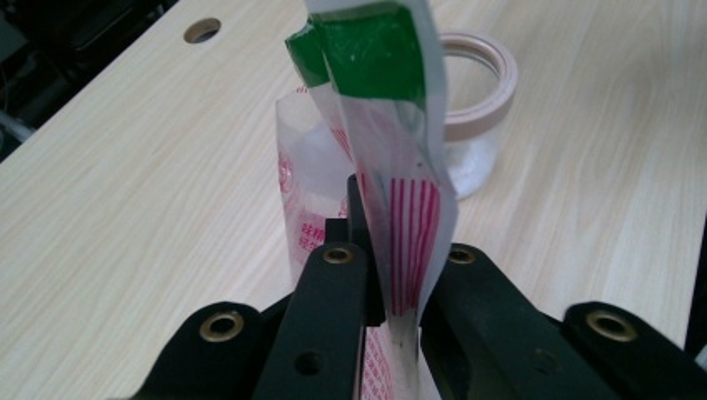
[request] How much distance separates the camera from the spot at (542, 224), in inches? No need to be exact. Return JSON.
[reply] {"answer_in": 10}
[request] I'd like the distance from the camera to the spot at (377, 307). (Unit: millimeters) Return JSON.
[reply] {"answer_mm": 83}
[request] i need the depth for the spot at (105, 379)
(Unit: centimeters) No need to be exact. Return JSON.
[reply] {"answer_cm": 25}
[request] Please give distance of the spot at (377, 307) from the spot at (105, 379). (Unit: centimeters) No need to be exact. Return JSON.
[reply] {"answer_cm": 27}
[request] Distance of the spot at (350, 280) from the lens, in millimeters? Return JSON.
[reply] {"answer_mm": 70}
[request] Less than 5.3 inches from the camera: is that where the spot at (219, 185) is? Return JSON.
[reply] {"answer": false}
